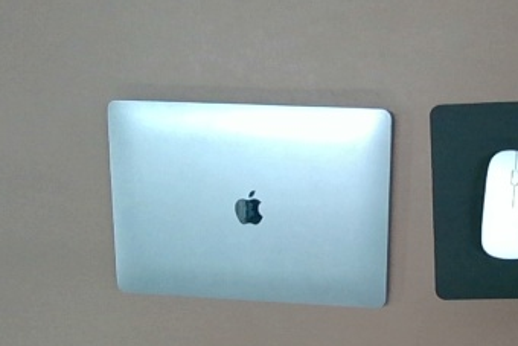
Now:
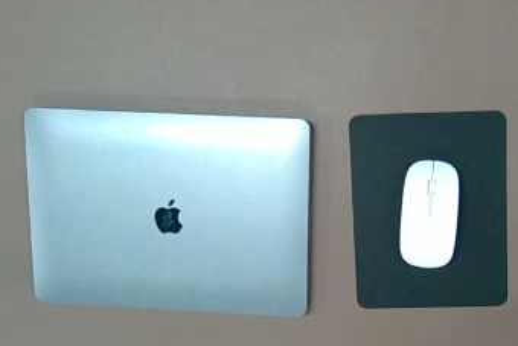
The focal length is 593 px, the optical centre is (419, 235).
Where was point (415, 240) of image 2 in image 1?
[496, 231]
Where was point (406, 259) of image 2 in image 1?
[486, 251]
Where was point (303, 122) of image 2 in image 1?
[385, 112]
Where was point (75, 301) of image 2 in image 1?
[156, 291]
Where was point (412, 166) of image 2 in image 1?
[494, 157]
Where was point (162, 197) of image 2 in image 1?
[242, 188]
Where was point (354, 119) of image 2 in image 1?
[435, 109]
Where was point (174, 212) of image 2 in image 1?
[254, 203]
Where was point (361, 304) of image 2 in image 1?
[440, 295]
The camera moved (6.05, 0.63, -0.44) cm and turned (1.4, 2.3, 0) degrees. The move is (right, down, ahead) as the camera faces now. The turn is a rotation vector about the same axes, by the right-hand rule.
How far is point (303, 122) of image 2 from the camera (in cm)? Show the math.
In image 1: (385, 112)
Lens distortion: small
With the camera's turn undone = (385, 112) rotated by (-1.4, -2.3, 0) degrees = (361, 127)
Disparity in x = 361 - 303 = 58 px
Pixels from centre = 361 - 419 = -58 px
Depth = (focal length * move right - pixels from centre * move ahead) / disparity = (593 * 6.05 - (-58) * (-0.44)) / 58 = (3587.65 - 25.52) / 58 = 3562.13 / 58 = 61.4 cm
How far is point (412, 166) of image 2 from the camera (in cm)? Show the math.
In image 1: (494, 157)
Lens distortion: small
With the camera's turn undone = (494, 157) rotated by (-1.4, -2.3, 0) degrees = (470, 172)
Disparity in x = 470 - 412 = 58 px
Pixels from centre = 470 - 419 = 51 px
Depth = (focal length * move right - pixels from centre * move ahead) / disparity = (593 * 6.05 - 51 * (-0.44)) / 58 = (3587.65 - (-22.44)) / 58 = 3610.09 / 58 = 62.2 cm
